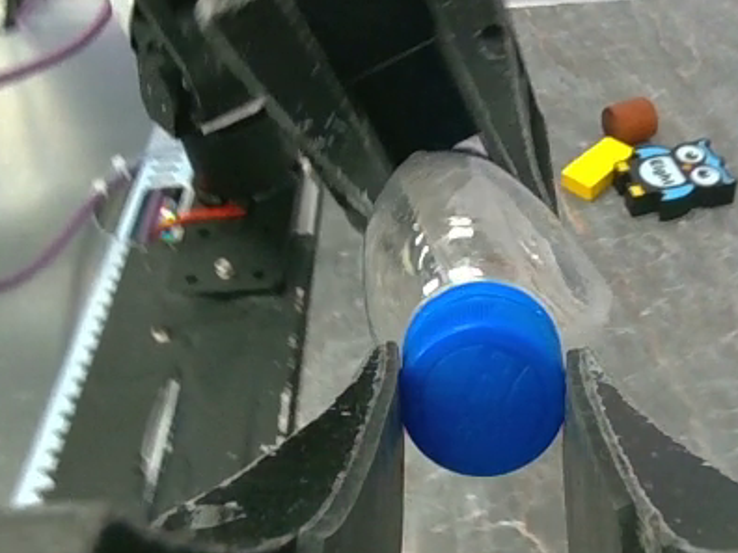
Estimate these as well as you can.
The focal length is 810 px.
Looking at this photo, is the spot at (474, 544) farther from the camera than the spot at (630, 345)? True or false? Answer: False.
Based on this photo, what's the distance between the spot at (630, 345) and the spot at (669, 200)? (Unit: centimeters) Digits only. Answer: 10.7
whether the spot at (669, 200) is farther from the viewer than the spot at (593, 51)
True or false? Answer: False.
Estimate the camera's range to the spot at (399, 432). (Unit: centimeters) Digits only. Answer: 10.2
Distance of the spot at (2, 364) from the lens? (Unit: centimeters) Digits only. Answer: 48.5
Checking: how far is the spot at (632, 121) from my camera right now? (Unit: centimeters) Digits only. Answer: 52.1
